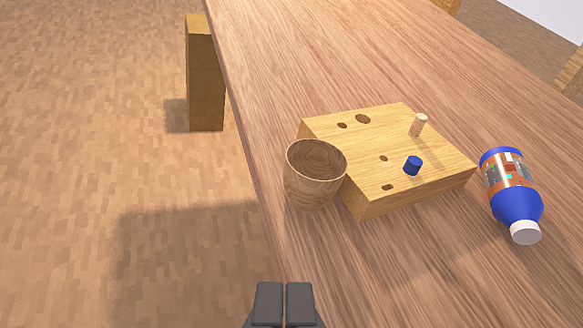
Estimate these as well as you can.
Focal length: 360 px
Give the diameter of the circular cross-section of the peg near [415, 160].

0.019 m.

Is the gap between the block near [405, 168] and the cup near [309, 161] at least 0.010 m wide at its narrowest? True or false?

False.

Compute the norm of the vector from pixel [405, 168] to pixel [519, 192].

0.140 m.

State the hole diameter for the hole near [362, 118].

0.024 m.

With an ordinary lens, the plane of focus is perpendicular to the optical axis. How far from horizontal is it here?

49°.

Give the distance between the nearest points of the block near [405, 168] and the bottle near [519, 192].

0.019 m.

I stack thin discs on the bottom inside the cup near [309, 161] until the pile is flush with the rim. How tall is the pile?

0.059 m.

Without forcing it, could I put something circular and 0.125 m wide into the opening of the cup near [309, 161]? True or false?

False.

